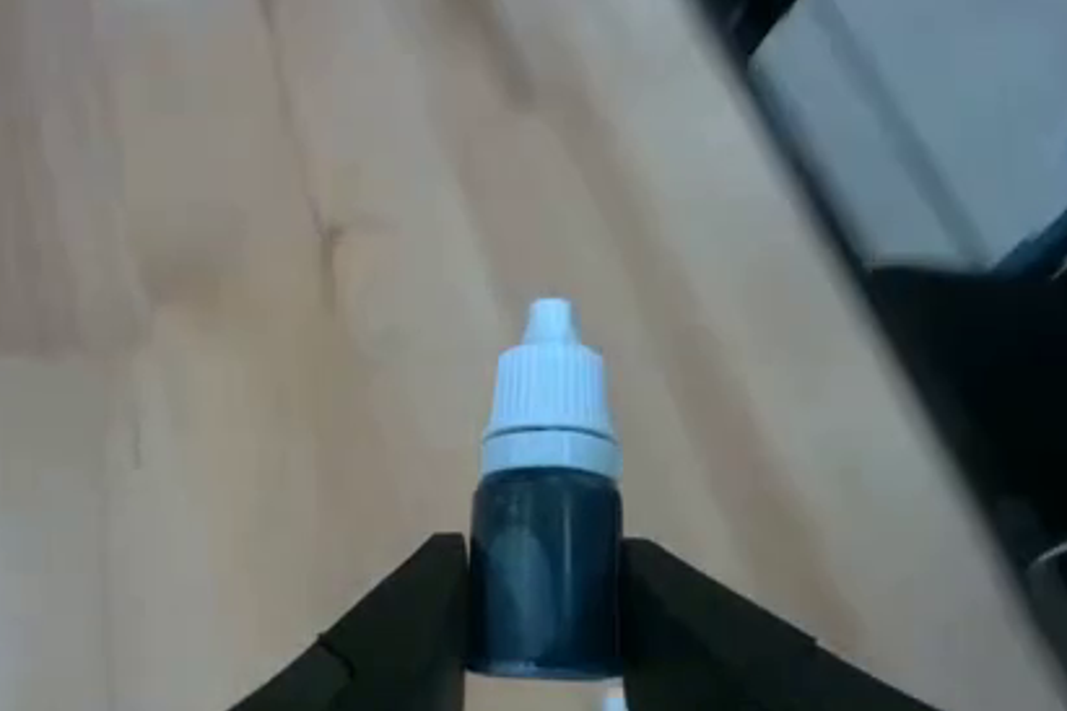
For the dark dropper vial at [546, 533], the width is 1.7 centimeters.
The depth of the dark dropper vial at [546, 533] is 9.7 centimeters.
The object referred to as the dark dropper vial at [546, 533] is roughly 4.8 centimeters long.
